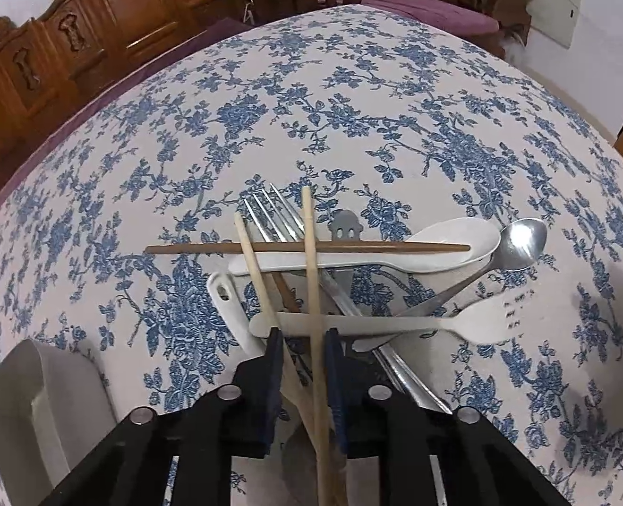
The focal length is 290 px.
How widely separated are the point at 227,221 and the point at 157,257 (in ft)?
0.19

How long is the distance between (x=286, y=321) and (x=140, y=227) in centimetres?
14.6

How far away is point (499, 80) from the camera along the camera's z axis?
25.1 centimetres

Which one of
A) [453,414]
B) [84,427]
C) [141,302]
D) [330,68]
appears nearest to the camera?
[453,414]

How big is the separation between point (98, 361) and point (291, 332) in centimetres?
14.4

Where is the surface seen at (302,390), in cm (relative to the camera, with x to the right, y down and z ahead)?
(-0.4, 6.6, 12.9)

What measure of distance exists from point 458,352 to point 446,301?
29 millimetres

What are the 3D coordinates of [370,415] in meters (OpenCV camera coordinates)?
(0.017, 0.045, 0.071)

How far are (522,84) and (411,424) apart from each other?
39.7 centimetres

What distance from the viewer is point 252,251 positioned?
172 mm

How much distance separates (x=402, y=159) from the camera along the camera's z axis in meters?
0.20

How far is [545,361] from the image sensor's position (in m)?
0.12

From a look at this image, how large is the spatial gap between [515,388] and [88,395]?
247 millimetres

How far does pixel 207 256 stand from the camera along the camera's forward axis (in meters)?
0.18

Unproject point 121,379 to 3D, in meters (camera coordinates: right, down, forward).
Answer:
(-0.123, 0.081, 0.145)

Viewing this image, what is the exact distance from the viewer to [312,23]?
377 millimetres

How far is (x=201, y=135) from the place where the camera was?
0.24 m

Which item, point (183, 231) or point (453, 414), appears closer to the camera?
point (453, 414)

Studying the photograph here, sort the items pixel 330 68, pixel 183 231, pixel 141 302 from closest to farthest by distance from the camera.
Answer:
pixel 141 302
pixel 183 231
pixel 330 68

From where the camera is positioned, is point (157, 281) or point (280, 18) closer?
point (157, 281)

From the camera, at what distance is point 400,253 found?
159 mm

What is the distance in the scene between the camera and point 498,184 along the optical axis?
0.18 meters

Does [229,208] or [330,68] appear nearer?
[229,208]
